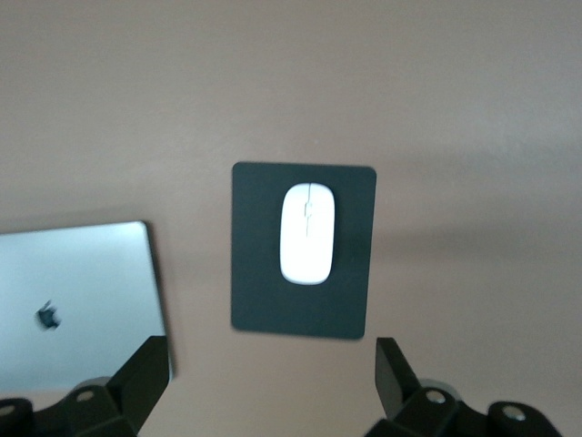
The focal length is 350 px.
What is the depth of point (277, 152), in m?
0.397
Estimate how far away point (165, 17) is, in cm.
38.3
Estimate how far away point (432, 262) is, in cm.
40.4
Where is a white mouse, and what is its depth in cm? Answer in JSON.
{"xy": [307, 214], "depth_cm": 38.3}
